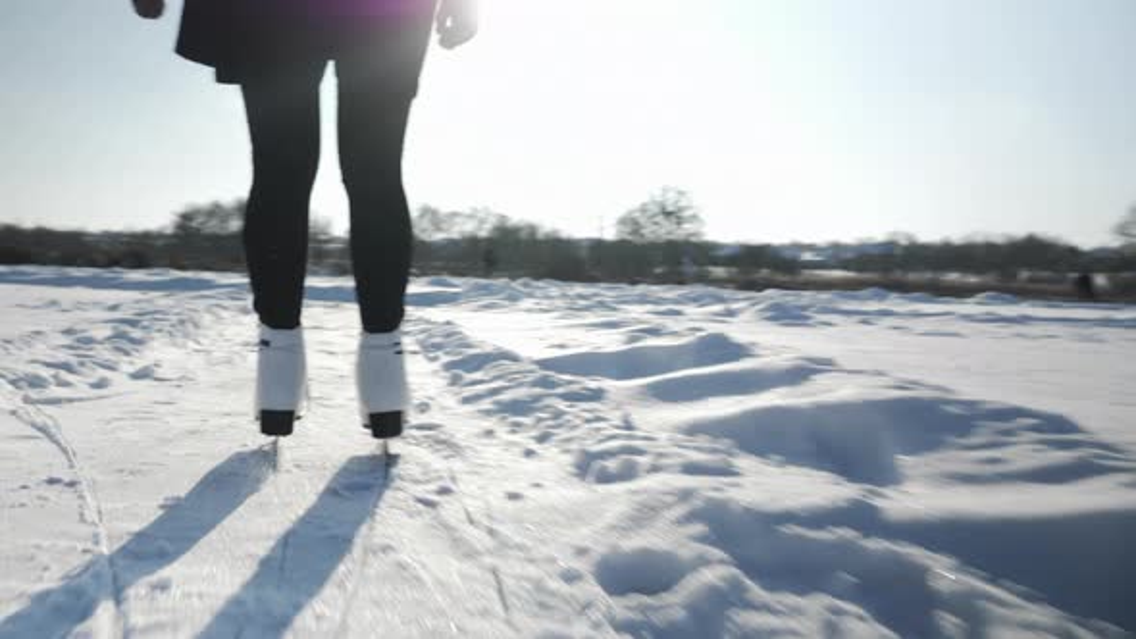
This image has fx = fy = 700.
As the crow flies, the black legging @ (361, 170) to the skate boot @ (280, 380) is 0.45 m.
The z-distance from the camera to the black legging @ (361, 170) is 1.45 m.
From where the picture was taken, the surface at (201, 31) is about 1.36 m away.
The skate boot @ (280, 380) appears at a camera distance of 1.39 m.
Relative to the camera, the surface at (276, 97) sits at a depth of 1.38 m.
